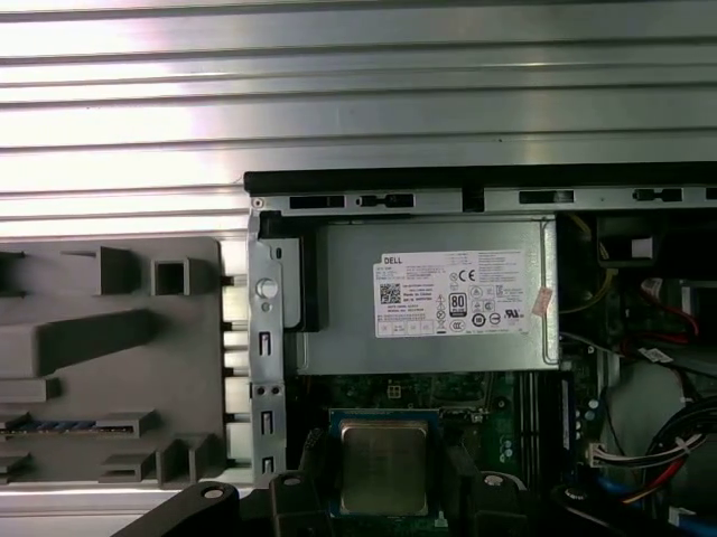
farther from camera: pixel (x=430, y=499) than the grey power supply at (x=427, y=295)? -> No.
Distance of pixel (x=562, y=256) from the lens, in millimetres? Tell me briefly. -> Pixel (x=562, y=256) appears at a camera distance of 374 millimetres.
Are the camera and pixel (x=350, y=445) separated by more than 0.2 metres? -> No.
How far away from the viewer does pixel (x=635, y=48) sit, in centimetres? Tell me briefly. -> The z-distance from the camera to pixel (x=635, y=48) is 38.2 centimetres.
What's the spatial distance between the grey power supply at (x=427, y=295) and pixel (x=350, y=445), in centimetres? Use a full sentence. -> A straight line from the grey power supply at (x=427, y=295) to pixel (x=350, y=445) would be 9.7 centimetres long.
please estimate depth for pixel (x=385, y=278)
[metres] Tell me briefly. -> The distance from the camera to pixel (x=385, y=278) is 0.226 metres.
